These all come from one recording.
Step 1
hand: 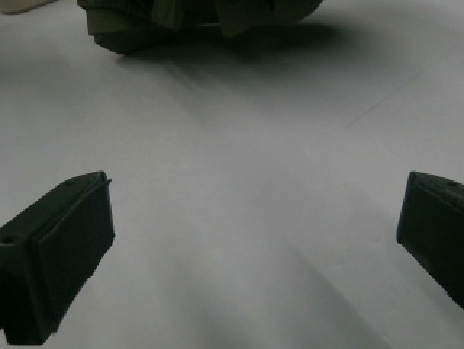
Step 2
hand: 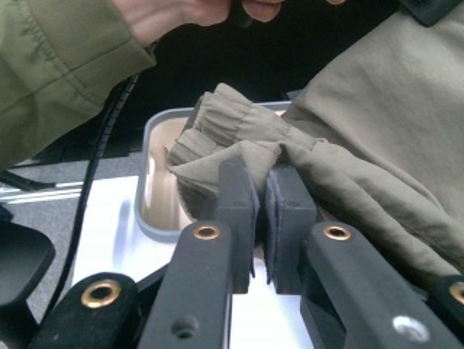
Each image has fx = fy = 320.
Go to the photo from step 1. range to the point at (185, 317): 0.12 meters
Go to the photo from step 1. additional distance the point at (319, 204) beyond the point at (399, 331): 0.04 meters
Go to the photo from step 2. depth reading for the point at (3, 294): 0.30 meters
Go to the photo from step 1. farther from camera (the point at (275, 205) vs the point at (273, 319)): the point at (275, 205)
